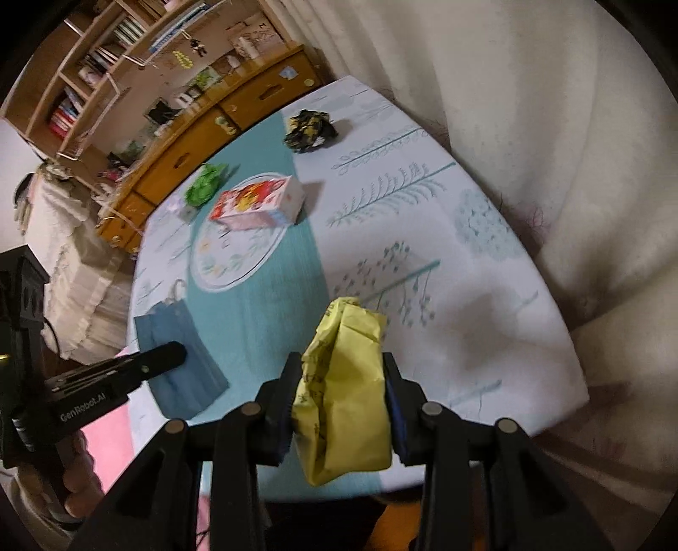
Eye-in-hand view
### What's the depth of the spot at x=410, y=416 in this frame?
Around 7.4 cm.

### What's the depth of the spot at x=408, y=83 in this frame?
Around 28.6 cm.

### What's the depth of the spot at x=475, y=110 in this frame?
Around 18.3 cm.

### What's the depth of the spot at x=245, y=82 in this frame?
Around 59.0 cm.

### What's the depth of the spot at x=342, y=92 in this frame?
Around 38.8 cm.

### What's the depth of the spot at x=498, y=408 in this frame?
Around 15.0 cm.

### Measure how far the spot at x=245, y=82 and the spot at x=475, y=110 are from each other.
That's roughly 77.5 cm.

